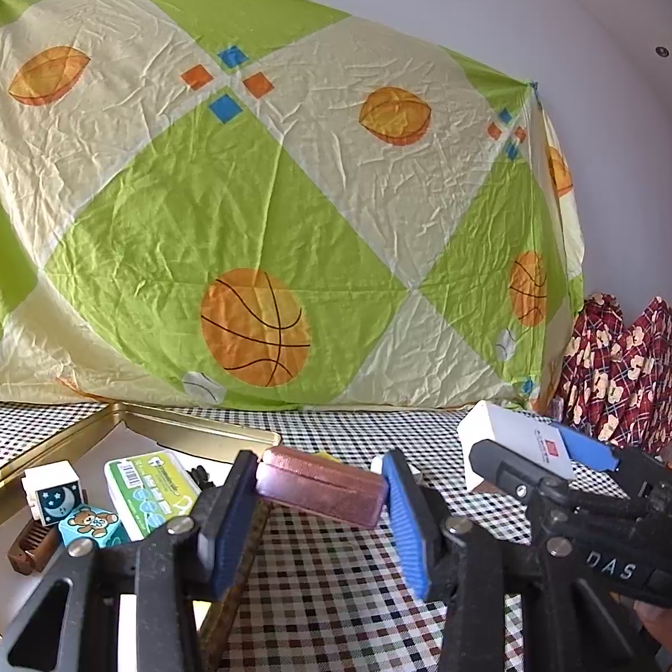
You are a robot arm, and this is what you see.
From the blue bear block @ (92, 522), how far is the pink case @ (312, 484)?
Best guess: 6.9 in.
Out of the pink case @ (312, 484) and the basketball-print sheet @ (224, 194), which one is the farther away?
The basketball-print sheet is more distant.
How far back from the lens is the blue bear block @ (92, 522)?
Roughly 6.9 in from the viewpoint.
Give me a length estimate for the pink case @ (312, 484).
1.6 in or so.
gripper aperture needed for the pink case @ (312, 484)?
Probably around 0.7 in.
